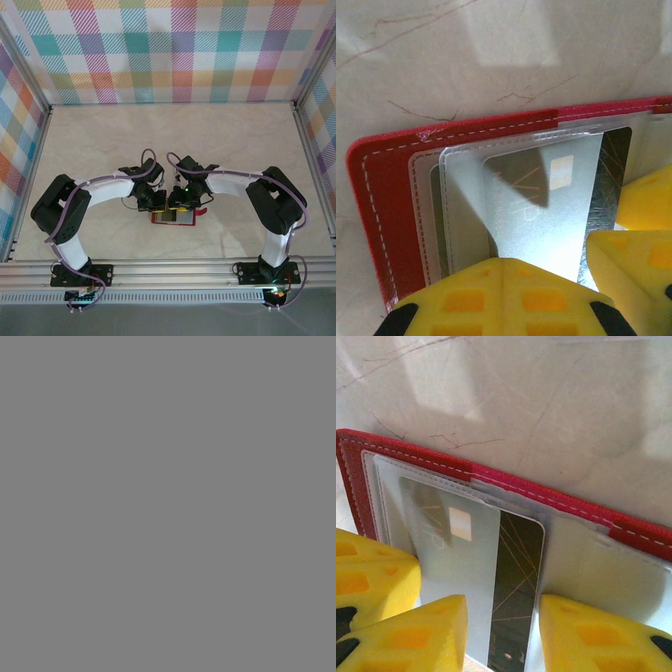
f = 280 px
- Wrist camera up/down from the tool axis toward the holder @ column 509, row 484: Up
